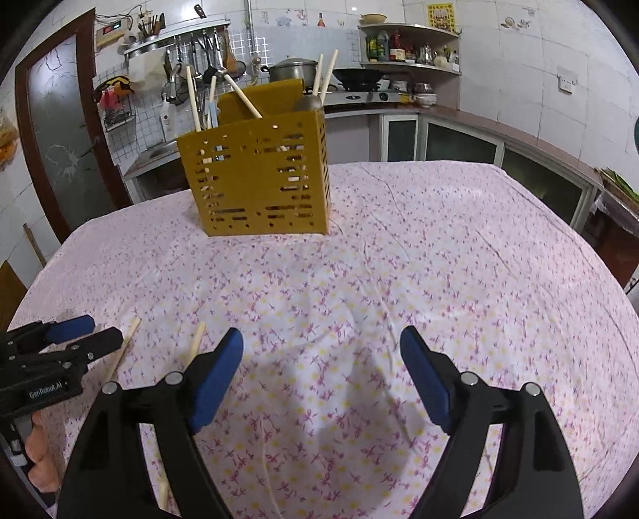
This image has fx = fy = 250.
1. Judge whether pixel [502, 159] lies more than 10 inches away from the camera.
yes
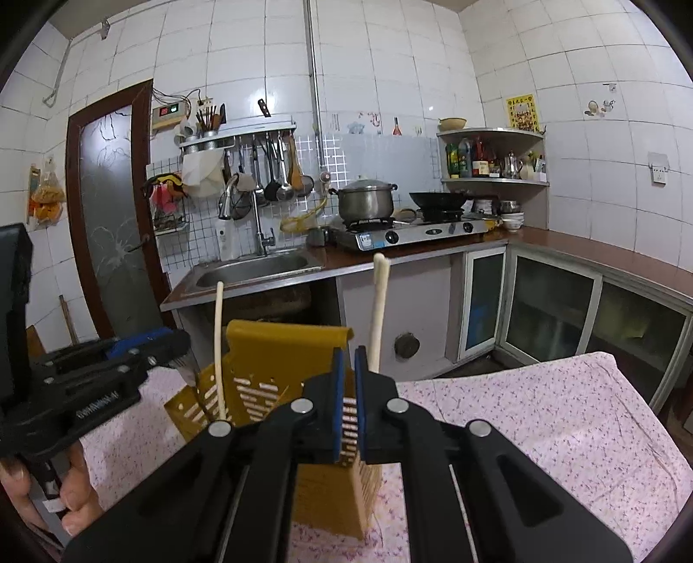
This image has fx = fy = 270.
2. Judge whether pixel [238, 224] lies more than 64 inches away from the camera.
no
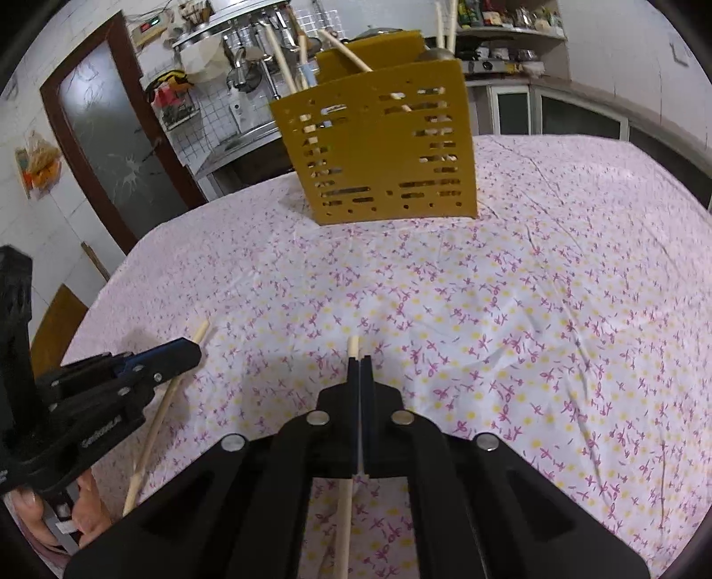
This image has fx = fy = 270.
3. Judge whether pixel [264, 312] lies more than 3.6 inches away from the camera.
yes
